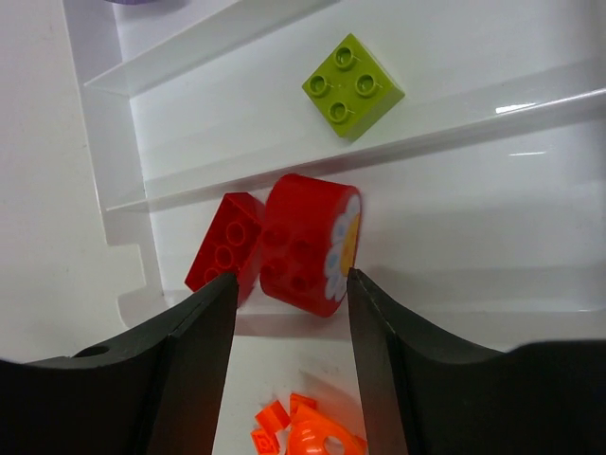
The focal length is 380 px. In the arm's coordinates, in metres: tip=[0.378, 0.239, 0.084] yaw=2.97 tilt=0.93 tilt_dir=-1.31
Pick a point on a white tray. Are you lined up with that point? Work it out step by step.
White tray: at (480, 175)
Going straight down, the gripper lands at: (307, 273)
Error right in the picture ≈ 0.064 m
Error up in the picture ≈ 0.042 m
Picture right, in the arm's axes = (cos(yaw), sin(yaw)) = (cos(2.97), sin(2.97)) = (-0.985, 0.171)
Picture up, in the arm's axes = (-sin(yaw), cos(yaw)) = (-0.171, -0.985)
Move = error right · picture right + error up · picture up = 0.064 · (-0.985, 0.171) + 0.042 · (-0.171, -0.985) = (-0.070, -0.030) m
Goal = tip + move = (0.378, 0.239) + (-0.070, -0.030) = (0.308, 0.209) m
Distance to move = √((-0.070)² + (-0.030)²) = 0.076 m
Lined up (within 0.02 m)? 0.076 ≥ 0.02, so no
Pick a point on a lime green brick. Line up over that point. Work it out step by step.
Lime green brick: at (350, 89)
Going straight down, the gripper lands at: (307, 273)
Error right in the picture ≈ 0.015 m
Error up in the picture ≈ 0.080 m
Picture right, in the arm's axes = (cos(yaw), sin(yaw)) = (cos(2.97), sin(2.97)) = (-0.985, 0.171)
Picture up, in the arm's axes = (-sin(yaw), cos(yaw)) = (-0.171, -0.985)
Move = error right · picture right + error up · picture up = 0.015 · (-0.985, 0.171) + 0.080 · (-0.171, -0.985) = (-0.028, -0.076) m
Goal = tip + move = (0.378, 0.239) + (-0.028, -0.076) = (0.350, 0.163) m
Distance to move = √((-0.028)² + (-0.076)²) = 0.081 m
Lined up before the move (within 0.02 m)? 0.081 ≥ 0.02, so no
